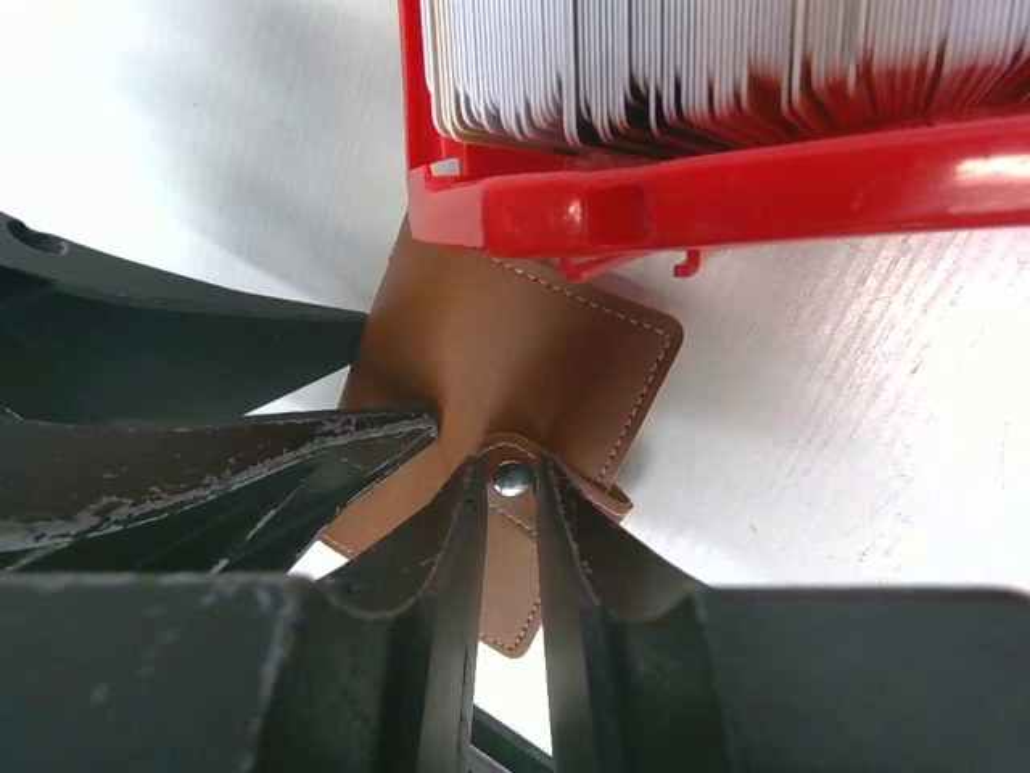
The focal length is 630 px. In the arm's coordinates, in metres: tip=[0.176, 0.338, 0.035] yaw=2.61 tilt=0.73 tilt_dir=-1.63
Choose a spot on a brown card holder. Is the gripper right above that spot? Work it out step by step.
Brown card holder: pixel (531, 361)
Where the gripper would land: (521, 460)
Error right in the picture ≈ 0.002 m
Error up in the picture ≈ 0.024 m
Picture right, in the arm's axes = (cos(yaw), sin(yaw)) = (cos(2.61), sin(2.61)) = (-0.862, 0.507)
Picture up, in the arm's axes = (-sin(yaw), cos(yaw)) = (-0.507, -0.862)
Move = error right × picture right + error up × picture up = 0.002 × (-0.862, 0.507) + 0.024 × (-0.507, -0.862) = (-0.014, -0.020) m
Target = tip + move = (0.176, 0.338) + (-0.014, -0.020) = (0.162, 0.318) m
Distance to move = √((-0.014)² + (-0.020)²) = 0.024 m
Lined up (within 0.02 m)? 0.024 ≥ 0.02, so no
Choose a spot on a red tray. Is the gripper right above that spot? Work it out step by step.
Red tray: pixel (585, 213)
Where the gripper would land: (521, 460)
Error right in the picture ≈ 0.033 m
Error up in the picture ≈ 0.056 m
Picture right, in the arm's axes = (cos(yaw), sin(yaw)) = (cos(2.61), sin(2.61)) = (-0.862, 0.507)
Picture up, in the arm's axes = (-sin(yaw), cos(yaw)) = (-0.507, -0.862)
Move = error right × picture right + error up × picture up = 0.033 × (-0.862, 0.507) + 0.056 × (-0.507, -0.862) = (-0.057, -0.032) m
Target = tip + move = (0.176, 0.338) + (-0.057, -0.032) = (0.119, 0.306) m
Distance to move = √((-0.057)² + (-0.032)²) = 0.065 m
Lined up (within 0.02 m)? 0.065 ≥ 0.02, so no
